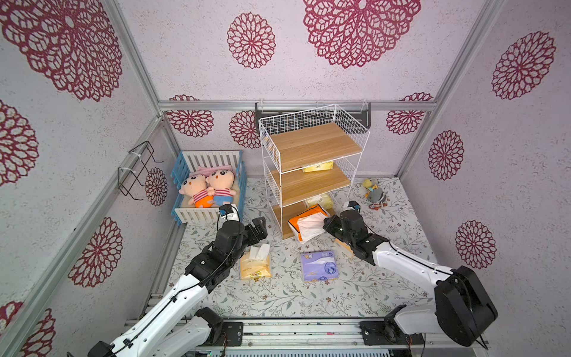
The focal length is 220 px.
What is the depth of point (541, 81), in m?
0.586
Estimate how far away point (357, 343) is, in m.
0.742
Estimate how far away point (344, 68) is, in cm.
86.1
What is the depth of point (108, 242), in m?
0.710
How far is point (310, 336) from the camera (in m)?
0.765
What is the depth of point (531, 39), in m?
0.609
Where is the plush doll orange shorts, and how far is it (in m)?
(195, 187), 1.020 m
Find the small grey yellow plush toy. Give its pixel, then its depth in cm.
(375, 195), 108.6 cm
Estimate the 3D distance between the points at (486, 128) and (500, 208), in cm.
26.9
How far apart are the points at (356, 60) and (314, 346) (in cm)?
103.1
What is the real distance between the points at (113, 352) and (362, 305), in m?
0.740
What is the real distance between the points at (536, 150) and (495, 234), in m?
0.274
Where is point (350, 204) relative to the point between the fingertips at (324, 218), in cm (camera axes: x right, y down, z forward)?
7.8, -5.9, -8.2
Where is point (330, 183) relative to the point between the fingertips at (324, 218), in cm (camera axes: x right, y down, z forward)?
2.0, -14.1, -1.7
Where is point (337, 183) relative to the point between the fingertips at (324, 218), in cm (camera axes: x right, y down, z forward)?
4.5, -13.9, -1.6
